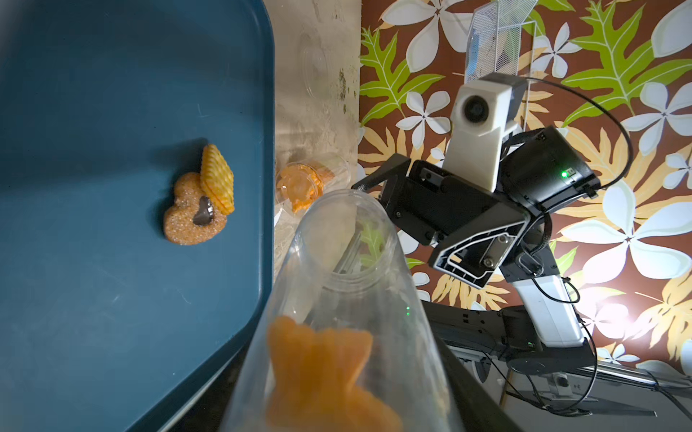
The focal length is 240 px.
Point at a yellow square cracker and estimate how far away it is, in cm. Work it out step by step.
Location: (217, 174)
Edge pixels: (215, 146), (218, 210)
Size in the image = sqrt((218 - 215)**2 + (210 - 146)**2) = 64 px
Actual size ~ 4.9 cm
Depth = focal length * actual size / size in the image = 240 * 4.9 / 64 = 18.4 cm
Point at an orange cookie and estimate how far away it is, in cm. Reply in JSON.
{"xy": [193, 221], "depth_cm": 16.9}
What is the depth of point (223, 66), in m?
0.197
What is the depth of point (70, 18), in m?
0.110
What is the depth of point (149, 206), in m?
0.151
